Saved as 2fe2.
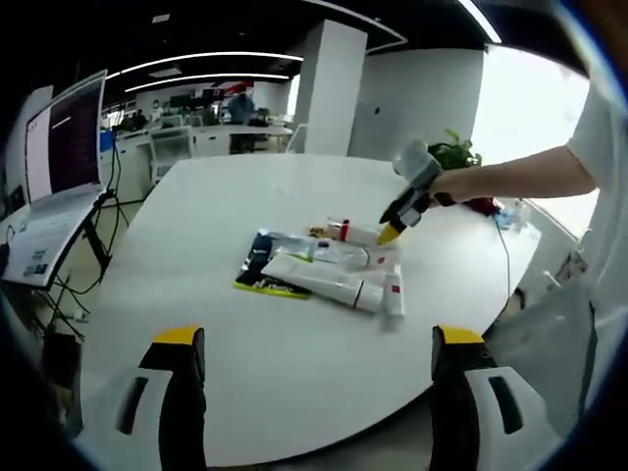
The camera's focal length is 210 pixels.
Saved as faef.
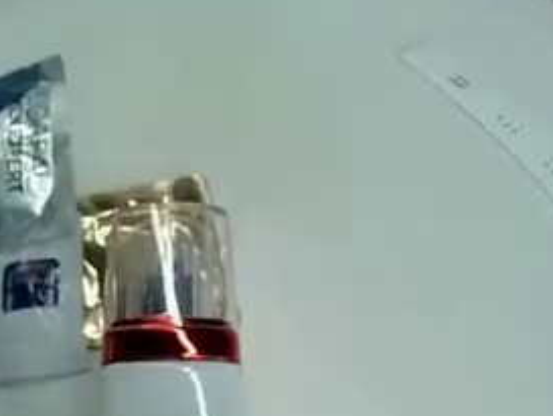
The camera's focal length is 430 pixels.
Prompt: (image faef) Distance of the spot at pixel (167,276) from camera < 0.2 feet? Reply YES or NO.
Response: NO

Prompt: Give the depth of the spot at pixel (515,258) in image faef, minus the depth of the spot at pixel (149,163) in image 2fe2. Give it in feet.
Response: -4.6 feet

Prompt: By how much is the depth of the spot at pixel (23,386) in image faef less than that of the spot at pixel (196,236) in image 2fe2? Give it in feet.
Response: 0.9 feet

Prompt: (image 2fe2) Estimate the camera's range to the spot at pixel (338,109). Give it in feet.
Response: 8.5 feet

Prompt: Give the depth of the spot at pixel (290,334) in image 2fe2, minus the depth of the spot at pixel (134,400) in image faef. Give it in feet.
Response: 0.5 feet

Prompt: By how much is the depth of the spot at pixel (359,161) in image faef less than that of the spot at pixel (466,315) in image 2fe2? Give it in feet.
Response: 0.3 feet

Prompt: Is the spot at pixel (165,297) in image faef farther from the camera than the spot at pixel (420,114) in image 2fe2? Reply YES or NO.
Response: NO

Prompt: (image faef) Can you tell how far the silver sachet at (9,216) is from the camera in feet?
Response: 0.5 feet

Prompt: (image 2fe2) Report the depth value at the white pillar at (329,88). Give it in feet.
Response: 7.7 feet

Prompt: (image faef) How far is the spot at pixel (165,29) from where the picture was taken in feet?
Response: 0.8 feet

